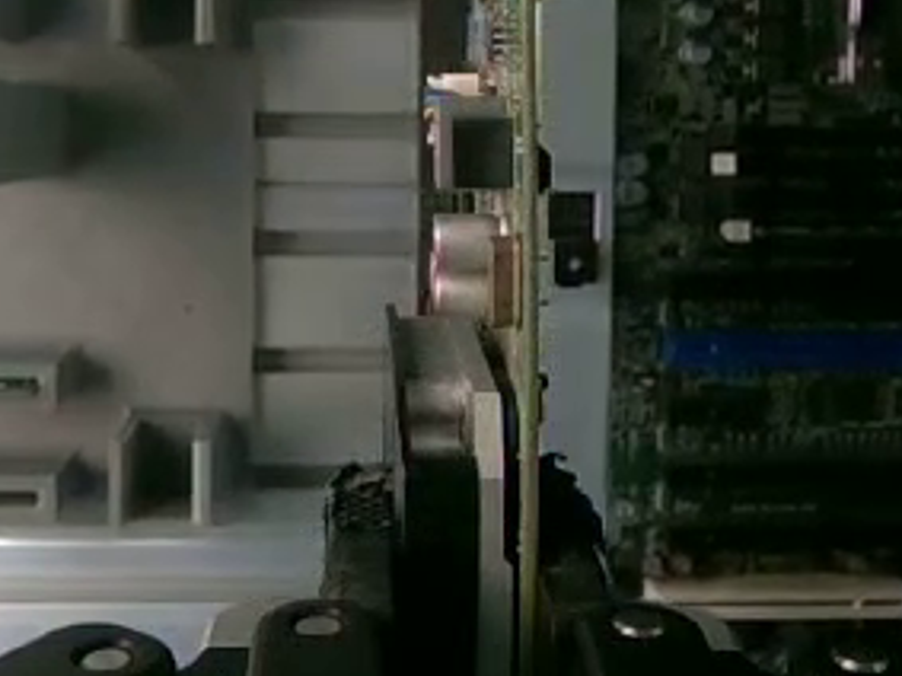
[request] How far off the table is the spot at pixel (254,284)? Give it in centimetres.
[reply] 0.0
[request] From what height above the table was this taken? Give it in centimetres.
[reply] 42.0
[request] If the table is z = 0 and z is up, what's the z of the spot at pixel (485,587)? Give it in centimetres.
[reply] 29.1
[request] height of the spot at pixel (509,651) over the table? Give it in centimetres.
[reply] 29.2
